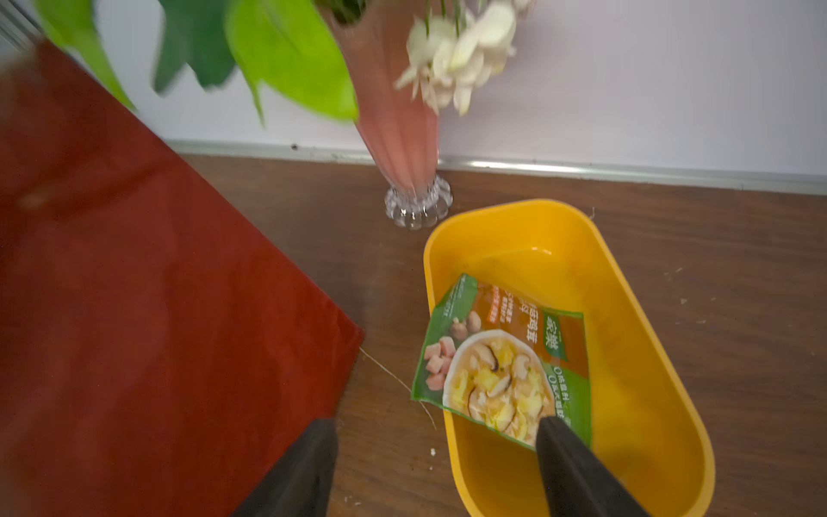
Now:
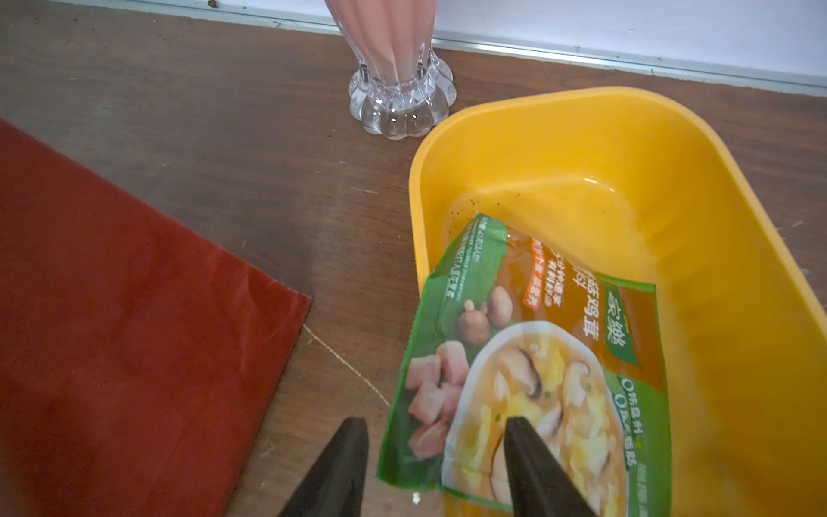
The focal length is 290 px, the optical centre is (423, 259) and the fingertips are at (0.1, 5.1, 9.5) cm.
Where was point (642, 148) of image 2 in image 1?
[561, 232]
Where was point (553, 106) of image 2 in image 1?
[503, 212]
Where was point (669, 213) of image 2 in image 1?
[581, 268]
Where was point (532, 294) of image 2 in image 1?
[492, 315]
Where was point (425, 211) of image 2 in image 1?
[433, 273]
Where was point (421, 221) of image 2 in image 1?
[430, 280]
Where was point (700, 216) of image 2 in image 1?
[592, 270]
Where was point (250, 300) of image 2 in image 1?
[337, 326]
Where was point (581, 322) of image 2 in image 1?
[525, 332]
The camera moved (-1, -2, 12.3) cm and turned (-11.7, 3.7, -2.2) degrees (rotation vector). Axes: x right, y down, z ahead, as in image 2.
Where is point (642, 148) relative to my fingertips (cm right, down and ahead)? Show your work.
Match in image 1: (561, 232)
Lens distortion: small
Corrected for the turn = (561, 232) rotated by (11.7, -3.7, 2.2) degrees = (546, 177)
Shift in x = 546 - 642 = -96 px
Pixels from centre = 546 - 423 = 123 px
Depth = (focal length * move right - pixels from centre * move ahead) / shift = (290 * (-1) - 123 * 12.3) / (-96) = (-290 - 1512.9) / (-96) = -1802.9 / (-96) = 18.8 cm
Right of the camera ~ 14.2 cm
Down from the camera ~ -6.7 cm
From the fingertips = (right, down, depth) - fingertips = (14.2, -6.7, 18.8) - (0.1, 5.1, 9.5) = (14.1, -11.8, 9.3) cm
If I closed now, would that point be between the fingertips? no
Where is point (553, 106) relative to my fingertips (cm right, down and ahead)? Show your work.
Match in image 1: (503, 212)
Lens distortion: small
Corrected for the turn = (503, 212) rotated by (11.7, -3.7, 2.2) degrees = (490, 153)
Shift in x = 490 - 553 = -63 px
Pixels from centre = 490 - 423 = 67 px
Depth = (focal length * move right - pixels from centre * move ahead) / shift = (290 * (-1) - 67 * 12.3) / (-63) = (-290 - 824.1) / (-63) = -1114.1 / (-63) = 17.7 cm
Right of the camera ~ 7.8 cm
Down from the camera ~ -8.7 cm
From the fingertips = (right, down, depth) - fingertips = (7.8, -8.7, 17.7) - (0.1, 5.1, 9.5) = (7.7, -13.8, 8.2) cm
If I closed now, would that point be between the fingertips? no
